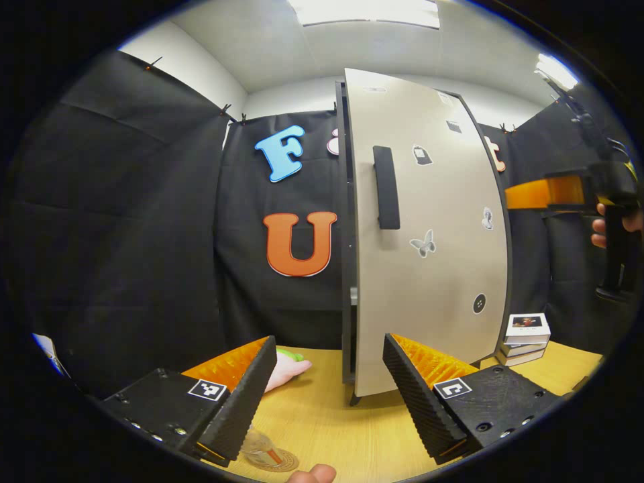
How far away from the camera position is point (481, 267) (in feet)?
1.03

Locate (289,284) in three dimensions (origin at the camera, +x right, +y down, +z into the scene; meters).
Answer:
(-0.133, 0.195, 0.844)

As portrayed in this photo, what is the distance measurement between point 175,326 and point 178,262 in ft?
0.96

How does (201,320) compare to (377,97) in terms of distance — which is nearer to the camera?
(377,97)

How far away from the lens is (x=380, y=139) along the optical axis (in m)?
0.32

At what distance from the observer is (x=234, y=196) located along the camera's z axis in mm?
949

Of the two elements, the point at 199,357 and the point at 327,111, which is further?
the point at 327,111

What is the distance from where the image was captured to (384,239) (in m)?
0.29

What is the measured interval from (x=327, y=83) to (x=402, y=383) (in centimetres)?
243.0

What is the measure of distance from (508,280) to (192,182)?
1145mm

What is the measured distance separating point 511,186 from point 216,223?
59.63 inches

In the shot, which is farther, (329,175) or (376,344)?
(329,175)

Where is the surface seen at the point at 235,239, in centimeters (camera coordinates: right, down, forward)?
(-39.0, -0.9, 90.8)

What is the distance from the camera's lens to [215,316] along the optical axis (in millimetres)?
832

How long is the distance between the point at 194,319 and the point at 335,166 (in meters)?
0.99

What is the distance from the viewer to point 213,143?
2.926ft

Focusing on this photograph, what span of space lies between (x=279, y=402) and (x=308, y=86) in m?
2.58

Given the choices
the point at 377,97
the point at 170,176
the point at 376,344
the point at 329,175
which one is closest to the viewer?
the point at 376,344

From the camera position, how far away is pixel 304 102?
5.292ft

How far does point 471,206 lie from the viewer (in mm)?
327

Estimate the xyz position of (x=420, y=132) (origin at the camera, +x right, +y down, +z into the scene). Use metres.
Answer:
(0.188, -0.242, 0.335)

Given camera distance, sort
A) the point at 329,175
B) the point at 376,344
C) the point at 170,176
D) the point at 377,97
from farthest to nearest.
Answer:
the point at 329,175
the point at 170,176
the point at 377,97
the point at 376,344

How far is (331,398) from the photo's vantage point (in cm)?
41.1
